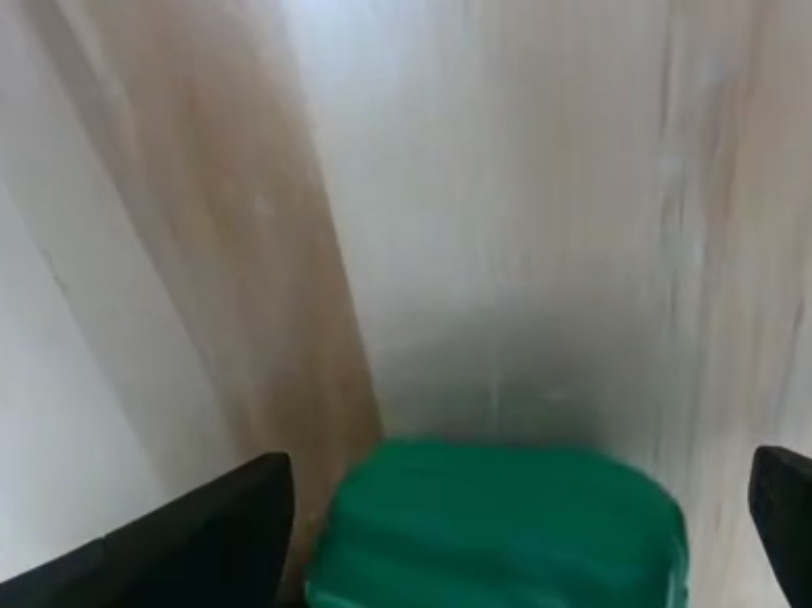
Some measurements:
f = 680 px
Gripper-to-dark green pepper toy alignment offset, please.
0.4 centimetres left, 0.2 centimetres down
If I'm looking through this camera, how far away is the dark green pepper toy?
approx. 8.8 centimetres
